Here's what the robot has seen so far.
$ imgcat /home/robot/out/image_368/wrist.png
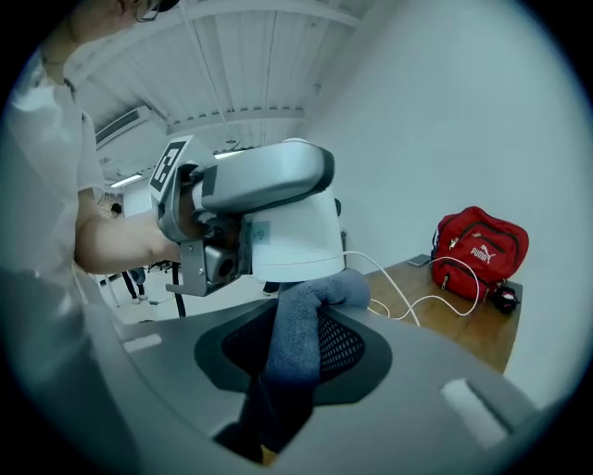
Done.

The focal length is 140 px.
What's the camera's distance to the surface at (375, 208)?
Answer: 106.0 cm
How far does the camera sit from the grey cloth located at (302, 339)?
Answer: 6.6 cm
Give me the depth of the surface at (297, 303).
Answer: 6.7 cm
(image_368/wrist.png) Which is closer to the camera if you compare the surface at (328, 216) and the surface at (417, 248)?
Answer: The surface at (328, 216)
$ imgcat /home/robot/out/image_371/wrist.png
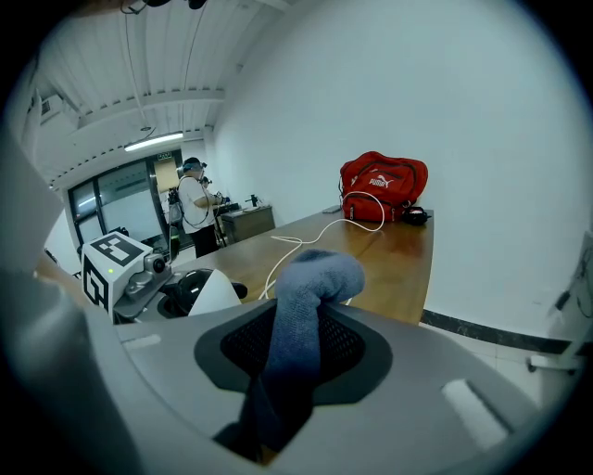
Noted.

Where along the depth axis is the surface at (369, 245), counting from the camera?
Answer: 34.7 cm
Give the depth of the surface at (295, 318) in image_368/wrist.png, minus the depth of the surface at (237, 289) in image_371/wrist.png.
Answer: -11.4 cm
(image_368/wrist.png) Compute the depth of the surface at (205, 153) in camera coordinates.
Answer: 12.1 cm
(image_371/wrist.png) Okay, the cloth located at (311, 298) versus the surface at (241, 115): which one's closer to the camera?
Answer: The cloth located at (311, 298)
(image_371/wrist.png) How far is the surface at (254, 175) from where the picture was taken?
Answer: 168.0 cm
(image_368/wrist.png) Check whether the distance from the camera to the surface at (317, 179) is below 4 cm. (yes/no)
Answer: No
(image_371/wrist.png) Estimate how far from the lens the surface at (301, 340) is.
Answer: 8.3 cm
